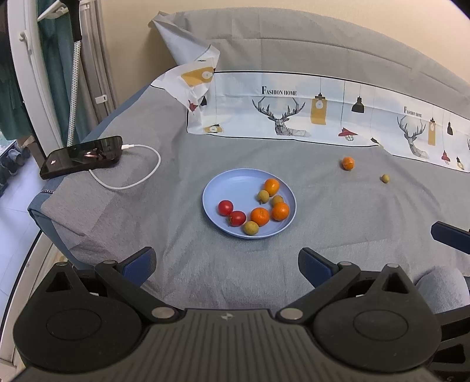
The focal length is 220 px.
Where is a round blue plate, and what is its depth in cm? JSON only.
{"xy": [238, 186], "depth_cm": 50.1}
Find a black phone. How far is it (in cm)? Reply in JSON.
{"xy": [102, 153], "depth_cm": 31.4}
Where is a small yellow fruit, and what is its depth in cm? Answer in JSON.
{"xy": [250, 228], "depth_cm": 40.4}
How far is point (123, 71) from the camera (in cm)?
84.7
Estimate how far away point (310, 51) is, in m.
0.598
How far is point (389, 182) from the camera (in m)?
0.528
